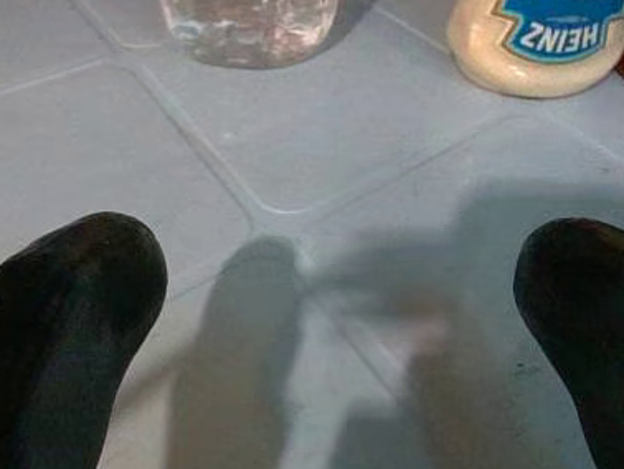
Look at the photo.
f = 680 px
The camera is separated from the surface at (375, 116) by 8 inches.
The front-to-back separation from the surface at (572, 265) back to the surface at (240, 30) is 5 inches.
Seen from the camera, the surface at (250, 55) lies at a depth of 9 inches.
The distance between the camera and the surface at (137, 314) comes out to 4 inches.
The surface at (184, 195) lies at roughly 7 inches from the camera.
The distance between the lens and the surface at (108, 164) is 7 inches.
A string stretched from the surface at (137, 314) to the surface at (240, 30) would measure 6 inches.
